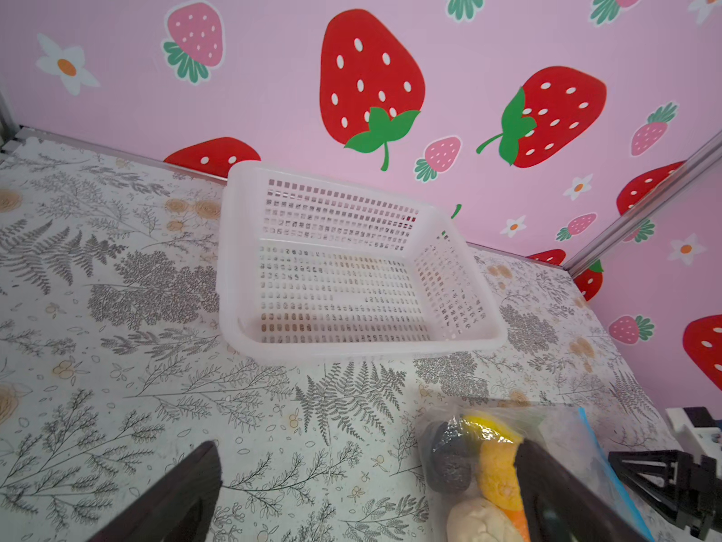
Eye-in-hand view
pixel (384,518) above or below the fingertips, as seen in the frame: Below.
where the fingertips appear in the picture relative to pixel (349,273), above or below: Below.
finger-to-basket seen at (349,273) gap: 405 millimetres.
